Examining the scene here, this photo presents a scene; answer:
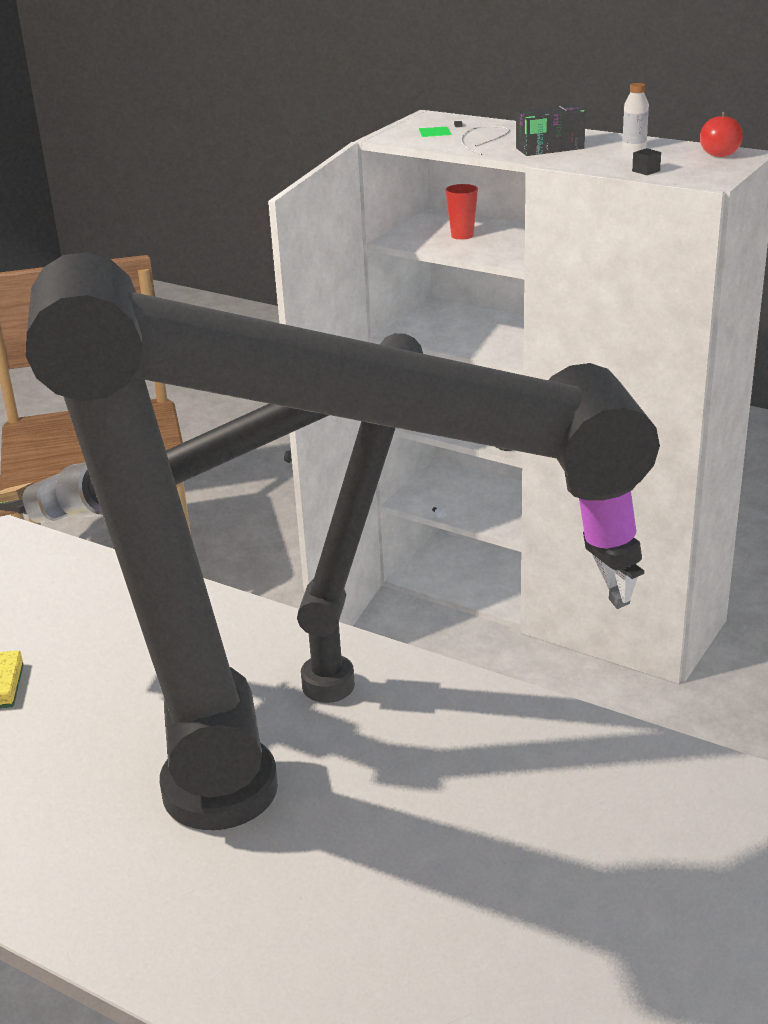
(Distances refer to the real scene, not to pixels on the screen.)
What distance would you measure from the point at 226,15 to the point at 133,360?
379.0cm

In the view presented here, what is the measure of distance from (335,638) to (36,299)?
65.7 cm

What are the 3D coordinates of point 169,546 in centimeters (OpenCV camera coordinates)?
(-22.8, 3.7, 142.1)

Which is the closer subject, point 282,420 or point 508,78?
point 282,420

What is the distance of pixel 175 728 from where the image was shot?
1.552 m

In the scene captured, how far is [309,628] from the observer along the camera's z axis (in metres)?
1.731

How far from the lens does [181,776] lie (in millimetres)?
1553

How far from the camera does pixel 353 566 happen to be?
3310 mm

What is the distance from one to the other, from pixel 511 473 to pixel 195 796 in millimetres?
2013

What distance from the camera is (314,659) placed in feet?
5.814

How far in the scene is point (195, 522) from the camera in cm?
384.4

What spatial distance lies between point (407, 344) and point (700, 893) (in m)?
0.697

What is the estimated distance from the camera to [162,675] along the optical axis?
59.65 inches

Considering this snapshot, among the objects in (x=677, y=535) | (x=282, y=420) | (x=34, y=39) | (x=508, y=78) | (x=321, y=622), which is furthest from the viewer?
(x=34, y=39)

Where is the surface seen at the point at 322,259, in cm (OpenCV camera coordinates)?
(-13.1, -53.7, 284.5)

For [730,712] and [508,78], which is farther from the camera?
[508,78]

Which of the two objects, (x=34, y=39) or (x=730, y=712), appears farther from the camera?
(x=34, y=39)

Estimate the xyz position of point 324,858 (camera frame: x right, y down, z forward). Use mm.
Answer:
(-69, 401, 1548)

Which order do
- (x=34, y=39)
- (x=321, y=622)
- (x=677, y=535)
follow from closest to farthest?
1. (x=321, y=622)
2. (x=677, y=535)
3. (x=34, y=39)

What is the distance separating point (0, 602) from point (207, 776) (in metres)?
0.623

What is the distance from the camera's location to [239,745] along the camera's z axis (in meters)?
1.546

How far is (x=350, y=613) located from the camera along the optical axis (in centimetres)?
334.3

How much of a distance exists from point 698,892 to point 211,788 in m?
0.566
